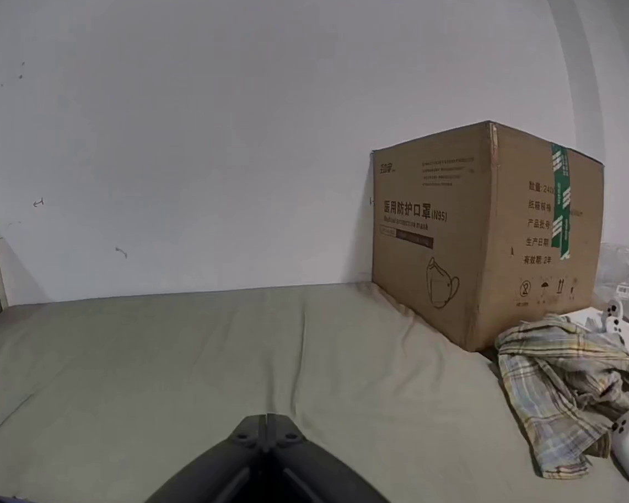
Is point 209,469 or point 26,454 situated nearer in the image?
point 209,469

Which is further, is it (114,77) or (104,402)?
(114,77)

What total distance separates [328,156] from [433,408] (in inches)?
34.63

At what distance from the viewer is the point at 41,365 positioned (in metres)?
0.470

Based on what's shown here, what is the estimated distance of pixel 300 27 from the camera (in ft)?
3.185

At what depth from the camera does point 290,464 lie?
72 millimetres

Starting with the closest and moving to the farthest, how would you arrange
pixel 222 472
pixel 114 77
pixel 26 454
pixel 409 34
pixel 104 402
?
pixel 222 472 < pixel 26 454 < pixel 104 402 < pixel 114 77 < pixel 409 34

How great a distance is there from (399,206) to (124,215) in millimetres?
923

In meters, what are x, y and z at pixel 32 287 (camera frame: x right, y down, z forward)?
(-1.093, 0.110, 0.877)

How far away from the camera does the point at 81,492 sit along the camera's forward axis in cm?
21.8

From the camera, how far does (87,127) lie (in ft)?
2.821

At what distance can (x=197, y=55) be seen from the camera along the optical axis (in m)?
0.913

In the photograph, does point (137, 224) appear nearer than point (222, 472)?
No

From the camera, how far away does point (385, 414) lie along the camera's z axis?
0.430 metres

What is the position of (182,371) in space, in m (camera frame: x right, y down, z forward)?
(-0.249, 0.227, 0.527)

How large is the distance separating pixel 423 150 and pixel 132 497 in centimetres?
95.3

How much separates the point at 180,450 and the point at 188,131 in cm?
95.7

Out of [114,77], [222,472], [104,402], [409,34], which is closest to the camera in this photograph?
[222,472]

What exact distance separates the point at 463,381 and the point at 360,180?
2.611 feet

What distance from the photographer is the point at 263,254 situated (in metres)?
1.090

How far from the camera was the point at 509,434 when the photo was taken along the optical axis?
1.194ft

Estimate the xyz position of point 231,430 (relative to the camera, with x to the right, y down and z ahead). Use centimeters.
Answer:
(-11.2, 25.2, 38.1)

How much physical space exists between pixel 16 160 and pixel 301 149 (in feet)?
3.589
